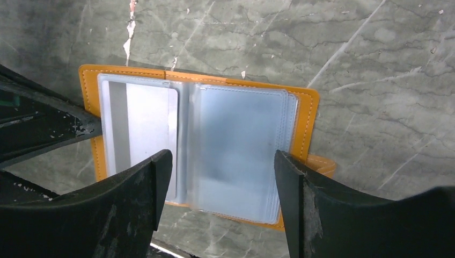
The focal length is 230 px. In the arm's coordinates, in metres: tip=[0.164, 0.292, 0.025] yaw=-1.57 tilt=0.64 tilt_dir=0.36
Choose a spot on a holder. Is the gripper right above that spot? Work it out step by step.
Holder: pixel (303, 115)
Going straight down, the gripper lands at: (227, 151)
Gap right in the image ~ 0.048 m
Gap up in the image ~ 0.026 m
Image right, in the arm's axes = (cos(yaw), sin(yaw)) = (cos(-1.57), sin(-1.57)) = (0.001, -1.000)
Image up, in the arm's axes = (-sin(yaw), cos(yaw)) = (1.000, 0.001)
Move = gap right * image right + gap up * image up = 0.048 * (0.001, -1.000) + 0.026 * (1.000, 0.001) = (0.026, -0.048) m
New position = tip + move = (0.164, 0.292) + (0.026, -0.048) = (0.190, 0.244) m
Length of the move = sqrt(0.026**2 + (-0.048)**2) = 0.055 m
Lined up (within 0.02 m)? 0.055 >= 0.02, so no
